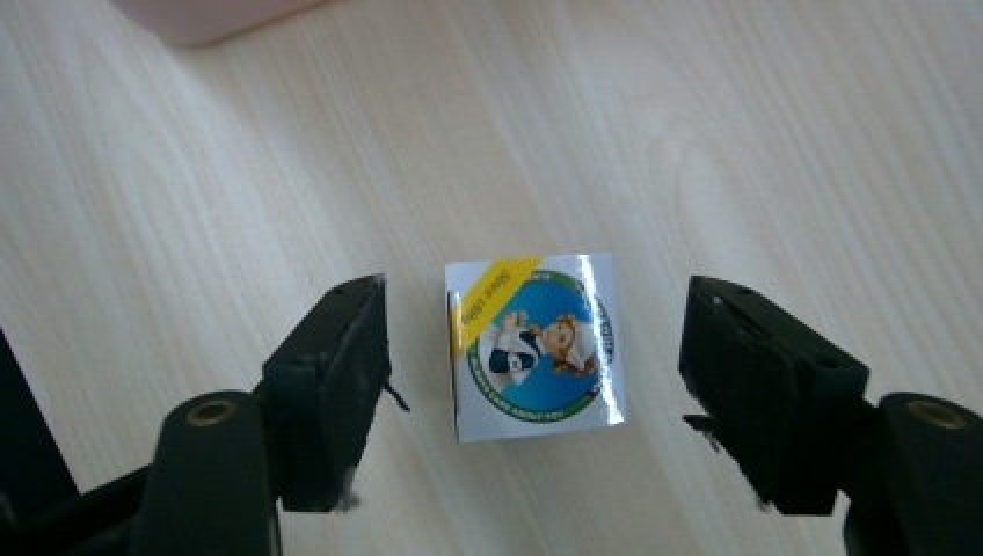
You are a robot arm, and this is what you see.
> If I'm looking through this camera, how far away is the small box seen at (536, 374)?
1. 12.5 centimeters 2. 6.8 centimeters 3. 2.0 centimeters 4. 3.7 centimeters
1
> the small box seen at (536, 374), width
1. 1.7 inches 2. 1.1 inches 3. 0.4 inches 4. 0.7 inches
1
